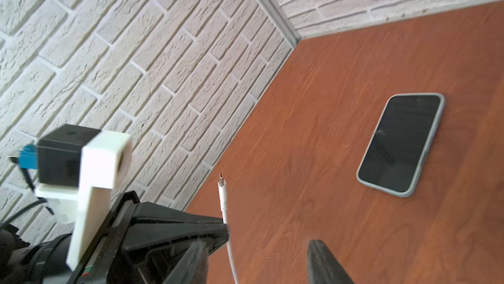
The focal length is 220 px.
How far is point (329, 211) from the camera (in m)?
0.339
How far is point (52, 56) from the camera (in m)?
0.490
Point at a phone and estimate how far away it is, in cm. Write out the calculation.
Pixel: (391, 164)
Endpoints: (382, 190), (417, 93)
Size in pixels = sqrt((417 - 382)^2 + (190 - 93)^2) = 103 px
True size: about 15.5 cm
Distance = focal length * true size / size in pixels = 220 * 15.5 / 103 = 33.1 cm
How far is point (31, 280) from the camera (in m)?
0.165
